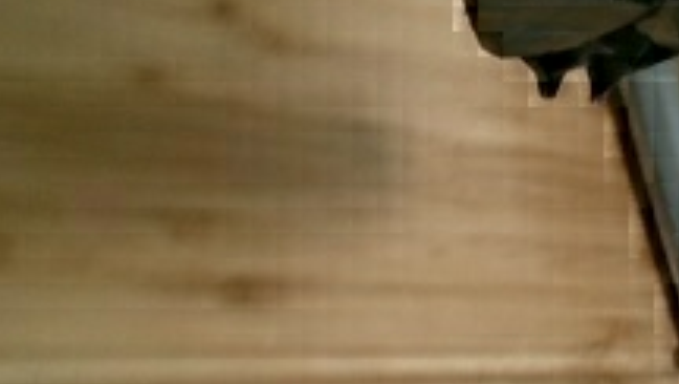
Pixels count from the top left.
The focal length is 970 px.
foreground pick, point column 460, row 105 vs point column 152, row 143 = Point column 152, row 143.
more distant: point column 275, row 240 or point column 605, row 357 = Point column 605, row 357.
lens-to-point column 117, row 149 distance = 0.213 m.
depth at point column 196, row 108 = 0.226 m.
